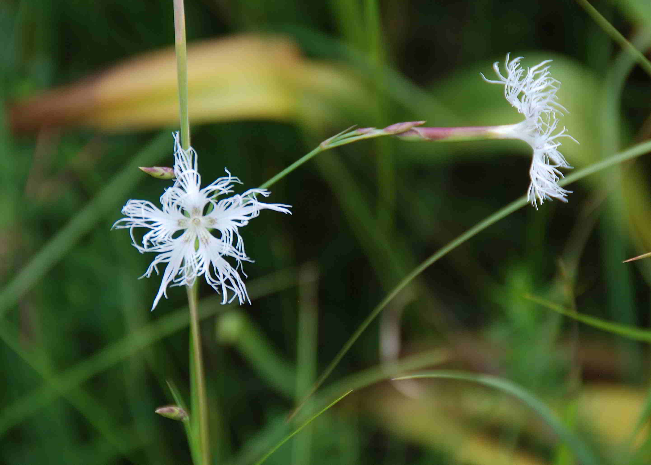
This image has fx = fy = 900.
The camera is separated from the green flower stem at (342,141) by 16.6cm.
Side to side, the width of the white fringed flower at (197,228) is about 3.4cm.
